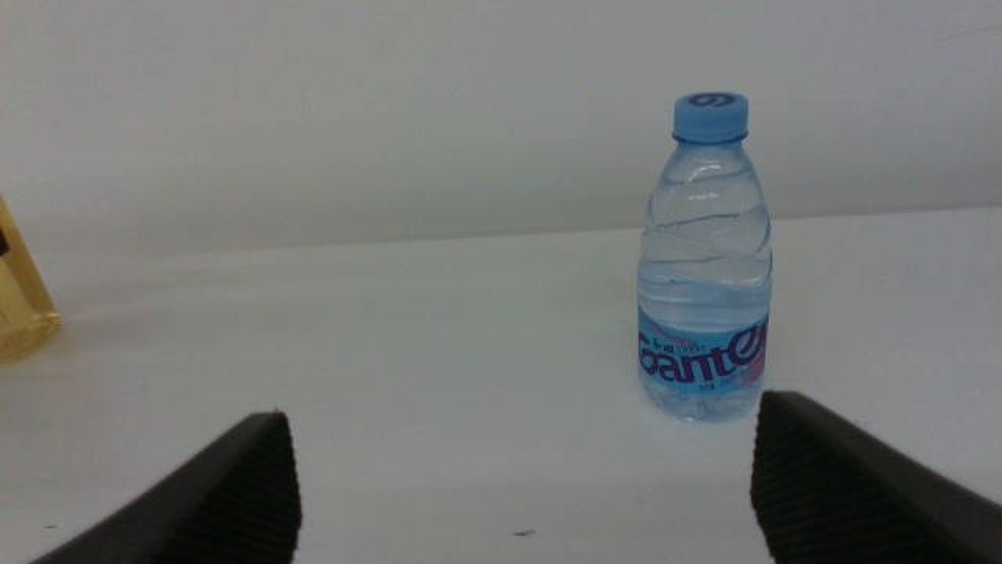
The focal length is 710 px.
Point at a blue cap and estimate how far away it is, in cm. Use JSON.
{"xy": [711, 112], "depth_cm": 30.6}
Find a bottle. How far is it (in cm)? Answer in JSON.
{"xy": [705, 271], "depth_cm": 32.8}
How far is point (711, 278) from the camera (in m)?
0.327
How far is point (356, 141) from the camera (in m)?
0.631
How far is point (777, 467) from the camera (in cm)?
10.9
